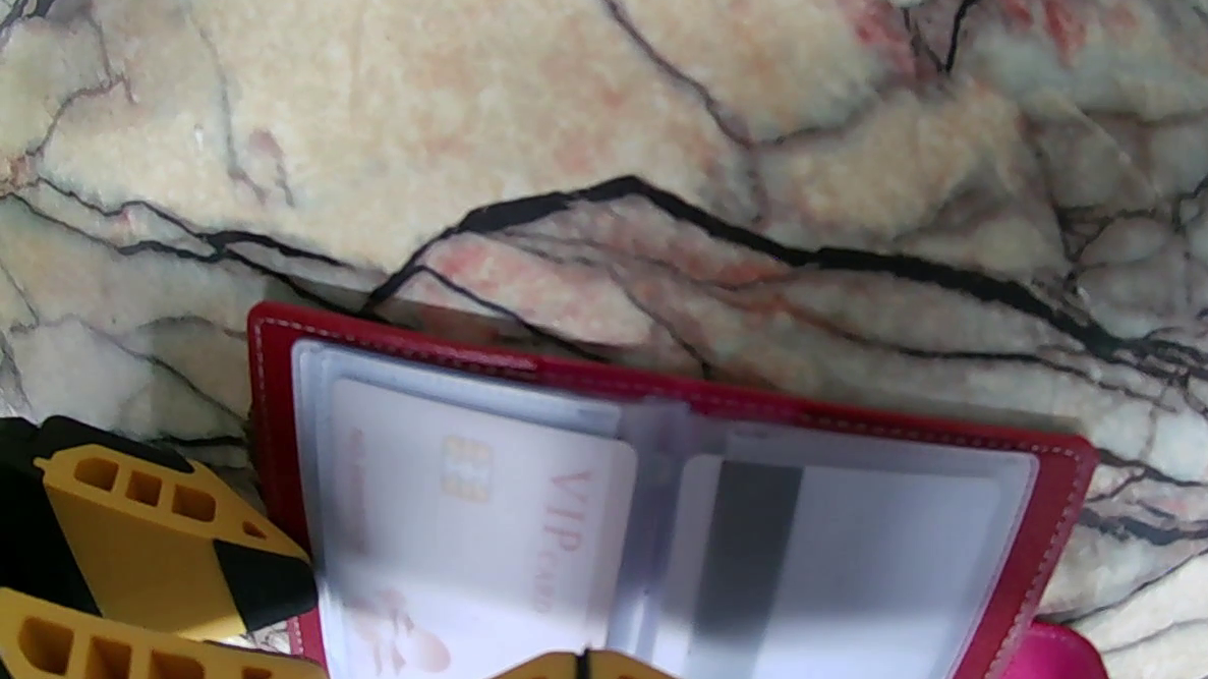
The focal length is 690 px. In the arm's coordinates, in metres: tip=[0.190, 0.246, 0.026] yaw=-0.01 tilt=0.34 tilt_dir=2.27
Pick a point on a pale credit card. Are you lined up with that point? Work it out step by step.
Pale credit card: at (472, 534)
Where the gripper would land: (625, 562)
Offset right in the picture ≈ -0.027 m
Offset up in the picture ≈ 0.001 m
Picture right, in the arm's axes = (cos(yaw), sin(yaw)) = (cos(-0.01), sin(-0.01)) = (1.000, -0.010)
Picture up, in the arm's axes = (-sin(yaw), cos(yaw)) = (0.010, 1.000)
Move = offset right · picture right + offset up · picture up = -0.027 · (1.000, -0.010) + 0.001 · (0.010, 1.000) = (-0.027, 0.001) m
Goal = tip + move = (0.190, 0.246) + (-0.027, 0.001) = (0.163, 0.247) m
Distance to move = √((-0.027)² + 0.001²) = 0.027 m
Lined up (within 0.02 m)? 0.027 ≥ 0.02, so no
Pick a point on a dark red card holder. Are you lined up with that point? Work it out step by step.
Dark red card holder: at (1070, 459)
Where the gripper would land: (625, 562)
Offset right in the picture ≈ 0.077 m
Offset up in the picture ≈ 0.017 m
Picture right, in the arm's axes = (cos(yaw), sin(yaw)) = (cos(-0.01), sin(-0.01)) = (1.000, -0.010)
Picture up, in the arm's axes = (-sin(yaw), cos(yaw)) = (0.010, 1.000)
Move = offset right · picture right + offset up · picture up = 0.077 · (1.000, -0.010) + 0.017 · (0.010, 1.000) = (0.077, 0.016) m
Goal = tip + move = (0.190, 0.246) + (0.077, 0.016) = (0.267, 0.262) m
Distance to move = √(0.077² + 0.016²) = 0.079 m
Lined up (within 0.02 m)? 0.079 ≥ 0.02, so no
